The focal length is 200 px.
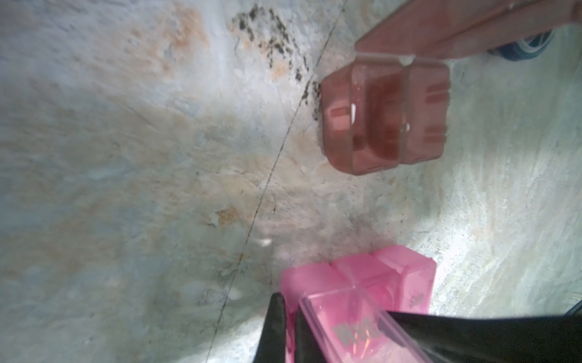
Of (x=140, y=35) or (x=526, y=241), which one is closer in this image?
(x=140, y=35)

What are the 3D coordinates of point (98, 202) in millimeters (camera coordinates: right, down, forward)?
(-63, 6, 68)

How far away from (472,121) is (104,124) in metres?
0.20

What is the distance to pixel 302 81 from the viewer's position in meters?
0.09

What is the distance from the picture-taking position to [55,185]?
6.3cm

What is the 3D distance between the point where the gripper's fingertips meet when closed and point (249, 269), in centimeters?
2.2

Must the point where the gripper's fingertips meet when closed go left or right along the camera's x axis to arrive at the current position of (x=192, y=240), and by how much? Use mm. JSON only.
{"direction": "left", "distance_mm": 38}

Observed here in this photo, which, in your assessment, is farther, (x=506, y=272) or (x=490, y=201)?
(x=506, y=272)

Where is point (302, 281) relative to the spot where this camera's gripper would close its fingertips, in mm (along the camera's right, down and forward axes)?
(7, -7, 1)

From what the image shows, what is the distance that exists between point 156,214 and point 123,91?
40mm

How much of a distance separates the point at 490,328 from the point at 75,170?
0.16 meters

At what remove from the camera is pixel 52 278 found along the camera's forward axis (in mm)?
67

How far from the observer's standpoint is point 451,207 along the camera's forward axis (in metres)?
0.15

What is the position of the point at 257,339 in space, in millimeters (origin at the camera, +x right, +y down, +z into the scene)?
(-15, 74, 103)

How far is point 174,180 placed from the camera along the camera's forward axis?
0.07 meters

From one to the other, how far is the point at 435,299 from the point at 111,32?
0.788ft

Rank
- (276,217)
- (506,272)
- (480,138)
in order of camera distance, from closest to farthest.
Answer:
(276,217) < (480,138) < (506,272)

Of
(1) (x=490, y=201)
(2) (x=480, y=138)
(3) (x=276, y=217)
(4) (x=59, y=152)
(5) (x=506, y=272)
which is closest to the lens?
(4) (x=59, y=152)

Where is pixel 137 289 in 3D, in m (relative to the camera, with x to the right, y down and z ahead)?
(-0.057, 0.038, 0.078)

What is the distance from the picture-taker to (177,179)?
0.249 ft

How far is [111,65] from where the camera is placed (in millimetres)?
63

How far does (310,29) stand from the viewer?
84mm

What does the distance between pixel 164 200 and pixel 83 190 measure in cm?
2.3

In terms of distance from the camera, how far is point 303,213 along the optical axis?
10.0cm

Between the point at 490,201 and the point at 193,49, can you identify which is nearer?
the point at 193,49

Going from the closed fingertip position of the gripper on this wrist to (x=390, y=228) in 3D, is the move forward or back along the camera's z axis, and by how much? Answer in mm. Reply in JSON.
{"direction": "forward", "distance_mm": 31}
